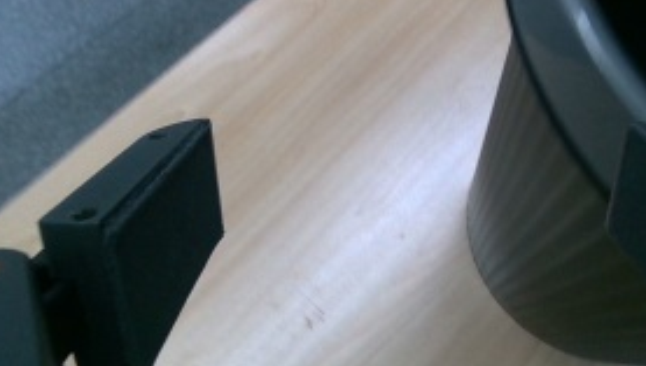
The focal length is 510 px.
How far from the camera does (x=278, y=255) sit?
0.386 m

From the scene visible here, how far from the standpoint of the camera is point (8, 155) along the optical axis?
1182 millimetres

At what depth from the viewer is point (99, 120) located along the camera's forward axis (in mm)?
1189

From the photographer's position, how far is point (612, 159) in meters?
0.110

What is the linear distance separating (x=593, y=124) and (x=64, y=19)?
143.5cm

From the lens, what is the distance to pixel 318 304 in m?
0.370

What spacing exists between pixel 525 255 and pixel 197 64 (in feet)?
1.094

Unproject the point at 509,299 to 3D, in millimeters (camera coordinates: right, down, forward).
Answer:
(120, 75, 316)

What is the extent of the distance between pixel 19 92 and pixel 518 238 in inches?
51.15

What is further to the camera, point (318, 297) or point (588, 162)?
point (318, 297)

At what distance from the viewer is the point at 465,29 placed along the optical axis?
0.438 metres

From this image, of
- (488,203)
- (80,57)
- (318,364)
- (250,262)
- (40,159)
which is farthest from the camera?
(80,57)

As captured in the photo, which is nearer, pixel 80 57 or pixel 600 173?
pixel 600 173

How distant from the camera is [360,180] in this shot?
0.399 metres

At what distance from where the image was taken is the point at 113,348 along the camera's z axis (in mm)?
75

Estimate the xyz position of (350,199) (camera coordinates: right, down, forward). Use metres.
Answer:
(0.023, 0.012, 0.395)

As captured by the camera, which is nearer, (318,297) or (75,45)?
(318,297)

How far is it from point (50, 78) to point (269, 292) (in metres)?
1.102

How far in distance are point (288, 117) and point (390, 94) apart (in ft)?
0.290

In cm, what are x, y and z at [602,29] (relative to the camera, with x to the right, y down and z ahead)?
(6.8, -3.7, 11.3)

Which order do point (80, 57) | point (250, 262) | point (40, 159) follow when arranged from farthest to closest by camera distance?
point (80, 57) > point (40, 159) > point (250, 262)

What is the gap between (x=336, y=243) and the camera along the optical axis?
1.258 feet

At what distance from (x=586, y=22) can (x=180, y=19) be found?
127.9 cm
